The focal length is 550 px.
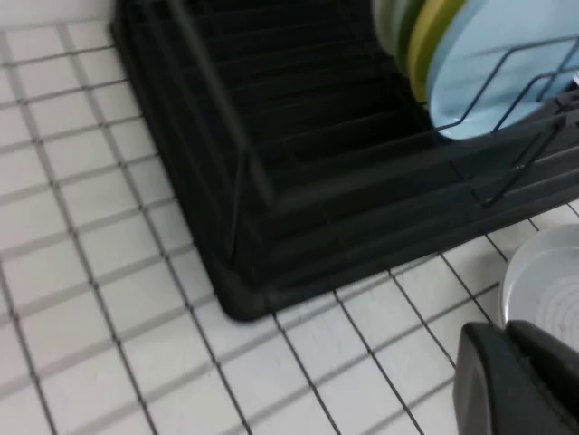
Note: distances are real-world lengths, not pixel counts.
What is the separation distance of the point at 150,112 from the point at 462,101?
259 mm

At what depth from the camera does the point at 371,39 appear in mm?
584

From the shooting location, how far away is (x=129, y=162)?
1.475ft

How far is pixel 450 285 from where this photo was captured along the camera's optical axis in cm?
44.3

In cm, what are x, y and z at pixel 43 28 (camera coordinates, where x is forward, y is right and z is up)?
(50.7, -22.6, 17.7)

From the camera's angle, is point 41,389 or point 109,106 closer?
point 41,389

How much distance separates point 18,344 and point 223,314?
0.431 feet

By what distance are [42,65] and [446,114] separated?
0.348 meters

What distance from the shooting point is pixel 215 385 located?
36.5 centimetres

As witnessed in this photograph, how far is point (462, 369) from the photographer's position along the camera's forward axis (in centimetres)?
11.3

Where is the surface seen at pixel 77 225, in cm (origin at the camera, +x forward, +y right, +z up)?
(40.8, -15.8, -0.2)

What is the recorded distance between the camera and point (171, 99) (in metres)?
0.471

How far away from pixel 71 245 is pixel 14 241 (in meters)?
0.037

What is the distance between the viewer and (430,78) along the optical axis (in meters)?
0.411

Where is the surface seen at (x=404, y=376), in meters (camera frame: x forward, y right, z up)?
(0.396, 0.081, -0.110)

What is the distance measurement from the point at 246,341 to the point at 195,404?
5.5 centimetres

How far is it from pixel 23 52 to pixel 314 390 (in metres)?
0.380

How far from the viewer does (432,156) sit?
312 mm

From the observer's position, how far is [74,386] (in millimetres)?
347
